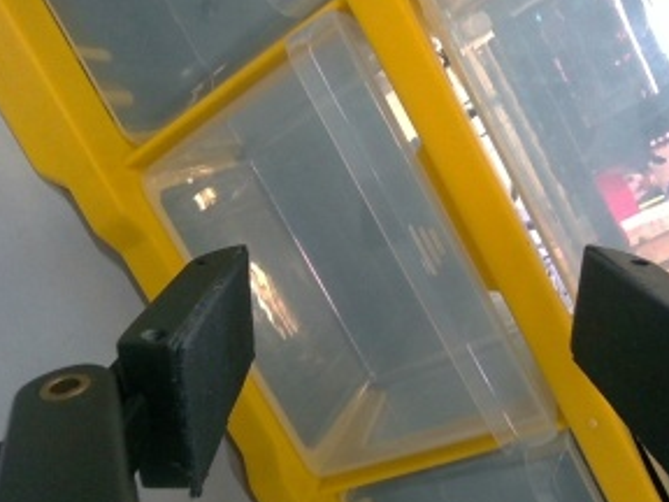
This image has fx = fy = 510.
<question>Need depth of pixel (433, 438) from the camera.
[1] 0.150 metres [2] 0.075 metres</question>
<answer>[1] 0.150 metres</answer>
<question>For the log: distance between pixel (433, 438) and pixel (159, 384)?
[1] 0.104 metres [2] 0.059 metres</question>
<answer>[1] 0.104 metres</answer>
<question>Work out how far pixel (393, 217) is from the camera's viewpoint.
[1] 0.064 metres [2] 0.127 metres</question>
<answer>[2] 0.127 metres</answer>
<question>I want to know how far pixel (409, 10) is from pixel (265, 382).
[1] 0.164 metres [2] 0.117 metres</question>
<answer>[2] 0.117 metres</answer>
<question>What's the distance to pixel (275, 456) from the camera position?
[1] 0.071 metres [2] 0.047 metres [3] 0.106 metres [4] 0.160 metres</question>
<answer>[4] 0.160 metres</answer>
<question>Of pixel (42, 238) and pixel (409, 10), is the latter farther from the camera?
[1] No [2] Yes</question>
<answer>[1] No</answer>
